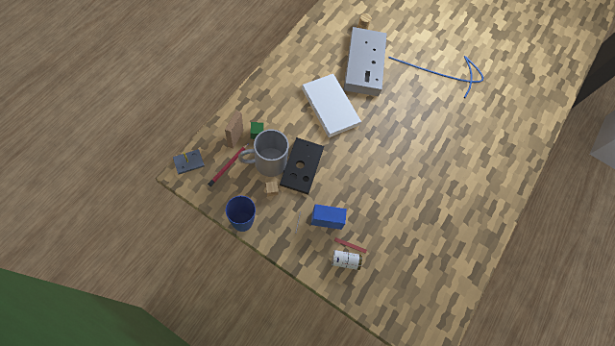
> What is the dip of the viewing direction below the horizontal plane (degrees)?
67 degrees
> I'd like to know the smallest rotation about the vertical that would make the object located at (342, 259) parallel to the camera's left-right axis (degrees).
9 degrees
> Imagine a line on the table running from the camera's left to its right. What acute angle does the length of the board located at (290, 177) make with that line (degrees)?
73 degrees
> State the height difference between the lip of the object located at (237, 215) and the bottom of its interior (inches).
3.6 in
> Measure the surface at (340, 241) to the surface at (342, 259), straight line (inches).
2.1 in
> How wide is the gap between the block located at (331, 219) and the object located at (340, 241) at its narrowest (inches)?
0.8 in
